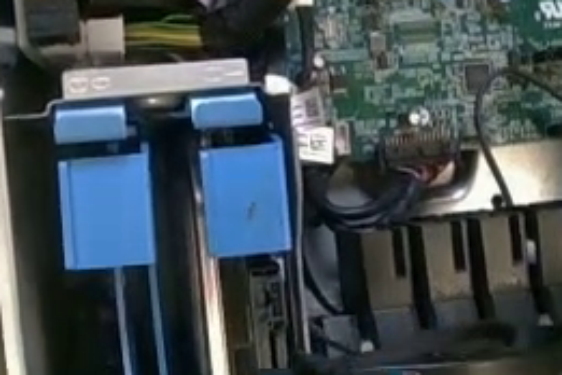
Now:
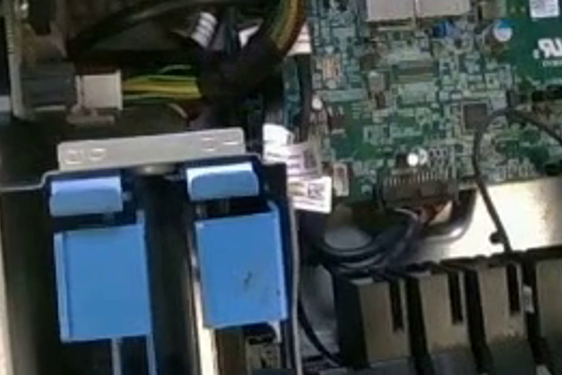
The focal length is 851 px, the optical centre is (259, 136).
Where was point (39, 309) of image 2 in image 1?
[43, 247]
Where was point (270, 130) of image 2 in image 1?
[272, 80]
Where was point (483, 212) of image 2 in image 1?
[485, 172]
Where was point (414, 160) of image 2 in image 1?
[416, 120]
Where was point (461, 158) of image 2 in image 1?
[463, 118]
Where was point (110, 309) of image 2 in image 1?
[115, 237]
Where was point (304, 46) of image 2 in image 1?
out of view
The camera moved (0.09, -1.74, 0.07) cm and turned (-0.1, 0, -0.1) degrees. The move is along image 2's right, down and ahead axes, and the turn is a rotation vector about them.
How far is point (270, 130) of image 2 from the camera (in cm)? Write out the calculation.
In image 1: (272, 80)
Lens distortion: small
Corrected for the turn = (272, 80) rotated by (0.1, 0, 0.1) degrees = (272, 79)
Parallax in y = 79 - 130 = -51 px
Pixels from centre = 79 - 136 = -57 px
Depth = (focal length × move down - pixels from centre × move ahead) / parallax = (851 × (-1.74) - (-57) × 0.07) / (-51) = (-1480.74 - (-3.99)) / (-51) = -1476.75 / (-51) = 29.0 cm
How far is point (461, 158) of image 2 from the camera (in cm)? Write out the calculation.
In image 1: (463, 118)
Lens distortion: small
Corrected for the turn = (463, 118) rotated by (0.1, 0, 0.1) degrees = (463, 117)
Parallax in y = 117 - 158 = -41 px
Pixels from centre = 117 - 136 = -19 px
Depth = (focal length × move down - pixels from centre × move ahead) / parallax = (851 × (-1.74) - (-19) × 0.07) / (-41) = (-1480.74 - (-1.33)) / (-41) = -1479.41 / (-41) = 36.1 cm
